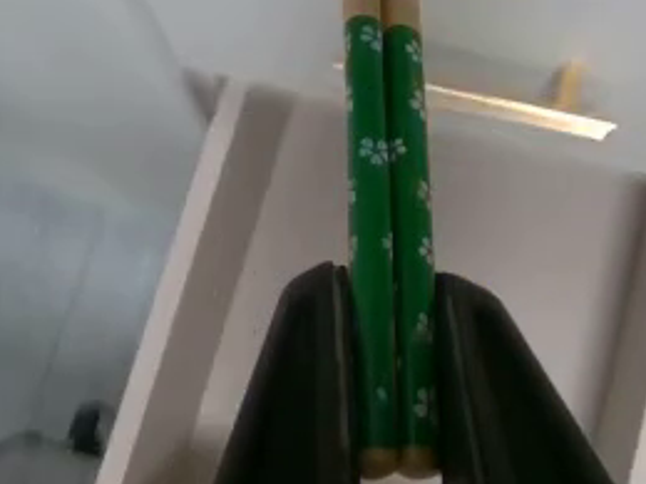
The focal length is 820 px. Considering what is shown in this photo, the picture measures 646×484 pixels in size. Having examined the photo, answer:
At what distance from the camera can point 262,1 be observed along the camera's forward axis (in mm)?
398

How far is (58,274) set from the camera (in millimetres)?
1142

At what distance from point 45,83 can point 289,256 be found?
0.773 ft

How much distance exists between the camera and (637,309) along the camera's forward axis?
2.046 ft

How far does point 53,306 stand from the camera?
1.13 m

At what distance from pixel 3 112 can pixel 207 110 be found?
0.752ft

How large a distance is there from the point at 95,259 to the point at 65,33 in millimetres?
678

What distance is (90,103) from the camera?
61.0 cm

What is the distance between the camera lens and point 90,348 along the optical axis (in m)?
1.11

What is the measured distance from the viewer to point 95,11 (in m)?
0.46

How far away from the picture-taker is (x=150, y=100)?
57.1 centimetres

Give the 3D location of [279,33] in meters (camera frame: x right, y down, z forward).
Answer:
(-0.023, -0.105, 0.424)

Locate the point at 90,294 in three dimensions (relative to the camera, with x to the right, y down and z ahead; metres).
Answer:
(-0.325, 0.074, 1.129)

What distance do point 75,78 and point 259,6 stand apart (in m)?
0.21
